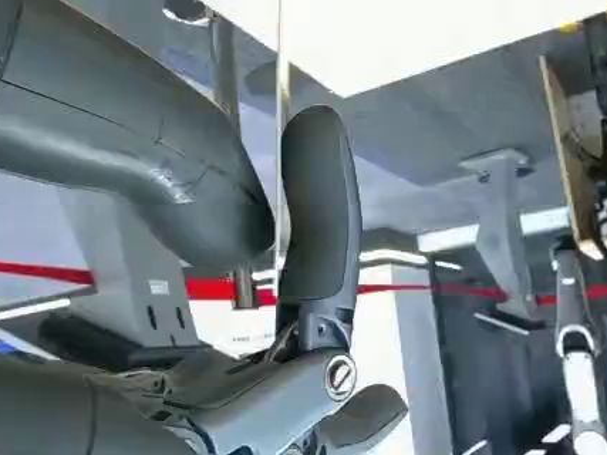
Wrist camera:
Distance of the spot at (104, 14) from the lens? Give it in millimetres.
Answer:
1286 millimetres
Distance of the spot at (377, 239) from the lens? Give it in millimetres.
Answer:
5718 millimetres
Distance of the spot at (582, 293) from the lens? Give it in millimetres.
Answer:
1841 millimetres
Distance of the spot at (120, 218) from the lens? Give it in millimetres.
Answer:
1207 millimetres
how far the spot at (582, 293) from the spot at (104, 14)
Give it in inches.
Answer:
59.1 inches
